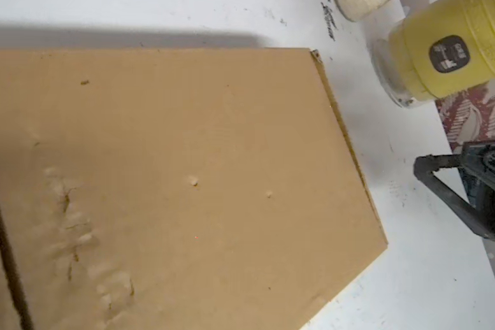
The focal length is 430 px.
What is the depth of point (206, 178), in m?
0.23
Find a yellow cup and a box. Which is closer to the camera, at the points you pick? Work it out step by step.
Yellow cup: at (460, 43), depth ≈ 49.3 cm
Box: at (158, 218), depth ≈ 19.8 cm
Depths: 19.8 < 49.3
Closer to the camera: box
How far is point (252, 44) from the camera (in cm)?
39.0
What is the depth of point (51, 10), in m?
0.26
